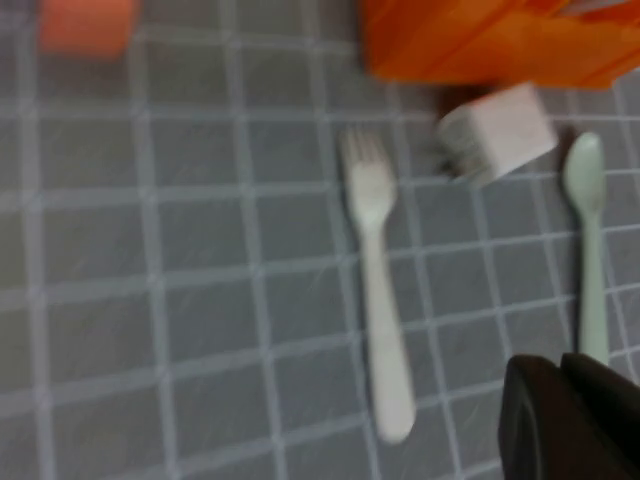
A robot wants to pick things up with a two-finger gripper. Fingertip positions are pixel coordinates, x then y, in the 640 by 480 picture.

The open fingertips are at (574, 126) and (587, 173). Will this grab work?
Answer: Yes

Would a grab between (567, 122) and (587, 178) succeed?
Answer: Yes

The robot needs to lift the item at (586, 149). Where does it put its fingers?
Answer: [[550, 153], [603, 147]]

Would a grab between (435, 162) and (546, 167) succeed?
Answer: Yes

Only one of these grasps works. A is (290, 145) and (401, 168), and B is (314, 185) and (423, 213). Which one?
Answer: B

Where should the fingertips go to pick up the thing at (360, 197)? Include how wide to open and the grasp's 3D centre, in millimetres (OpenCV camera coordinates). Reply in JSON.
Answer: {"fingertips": [[317, 185], [421, 212]], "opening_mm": 67, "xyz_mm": [31, -28, 342]}

